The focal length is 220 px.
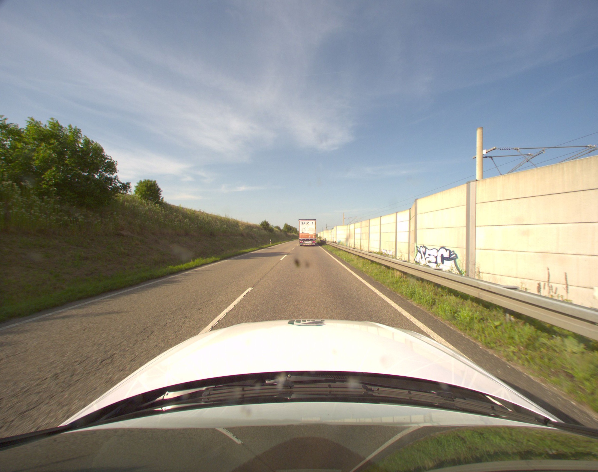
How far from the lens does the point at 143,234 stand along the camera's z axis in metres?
15.2

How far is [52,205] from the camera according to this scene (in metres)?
10.7

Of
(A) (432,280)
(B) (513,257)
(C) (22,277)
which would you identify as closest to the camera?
(A) (432,280)

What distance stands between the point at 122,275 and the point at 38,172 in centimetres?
720

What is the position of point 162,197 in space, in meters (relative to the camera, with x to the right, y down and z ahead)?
(-14.96, -3.89, 23.81)

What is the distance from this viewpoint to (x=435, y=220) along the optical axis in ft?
42.2

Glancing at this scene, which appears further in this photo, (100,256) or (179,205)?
(179,205)

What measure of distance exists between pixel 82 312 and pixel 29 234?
7.87 meters

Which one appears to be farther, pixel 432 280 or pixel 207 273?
pixel 207 273

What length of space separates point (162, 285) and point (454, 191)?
13407 millimetres

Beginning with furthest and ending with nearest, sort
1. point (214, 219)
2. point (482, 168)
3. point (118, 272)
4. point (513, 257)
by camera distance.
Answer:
point (214, 219), point (482, 168), point (118, 272), point (513, 257)

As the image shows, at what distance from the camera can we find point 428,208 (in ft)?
44.9

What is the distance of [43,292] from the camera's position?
22.8 ft

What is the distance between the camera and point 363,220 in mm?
36232

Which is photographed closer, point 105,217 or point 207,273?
point 207,273

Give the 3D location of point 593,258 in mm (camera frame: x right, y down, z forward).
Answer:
(8858, 732, 6821)

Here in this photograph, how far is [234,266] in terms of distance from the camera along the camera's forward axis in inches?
468

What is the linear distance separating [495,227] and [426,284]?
5.60 m

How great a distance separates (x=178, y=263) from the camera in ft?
46.8

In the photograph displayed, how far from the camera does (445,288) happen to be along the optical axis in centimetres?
539

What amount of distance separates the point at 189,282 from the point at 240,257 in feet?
31.8

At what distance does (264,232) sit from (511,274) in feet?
185

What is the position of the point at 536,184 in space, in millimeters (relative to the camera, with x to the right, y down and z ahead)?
(8405, -1797, 8068)
